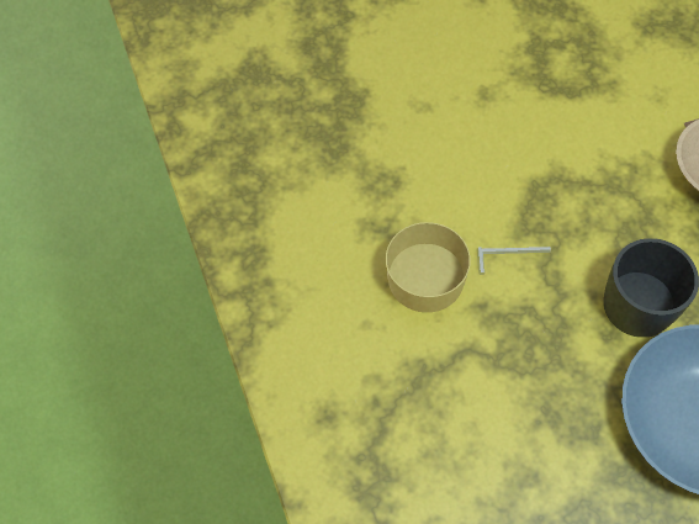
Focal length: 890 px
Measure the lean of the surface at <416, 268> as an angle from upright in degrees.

Roughly 90°

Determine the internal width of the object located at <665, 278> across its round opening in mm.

Roughly 63 mm

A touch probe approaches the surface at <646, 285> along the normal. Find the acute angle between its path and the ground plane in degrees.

Roughly 90°

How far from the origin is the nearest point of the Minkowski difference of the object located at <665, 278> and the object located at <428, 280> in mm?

Roughly 115 mm

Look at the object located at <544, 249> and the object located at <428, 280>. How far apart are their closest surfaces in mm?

Roughly 13 mm

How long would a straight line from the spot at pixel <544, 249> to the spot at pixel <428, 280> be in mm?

Roughly 107 mm

